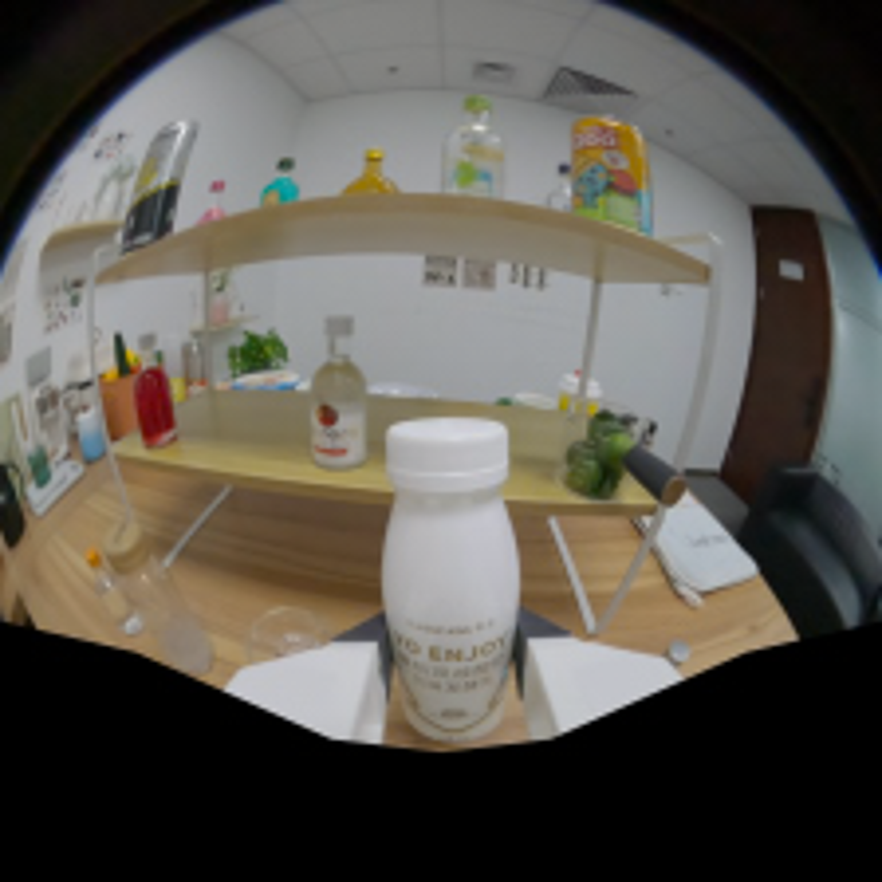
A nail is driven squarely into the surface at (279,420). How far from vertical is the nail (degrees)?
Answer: 2
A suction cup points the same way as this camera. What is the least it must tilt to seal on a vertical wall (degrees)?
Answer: 23
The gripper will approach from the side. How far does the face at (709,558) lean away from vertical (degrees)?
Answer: 87
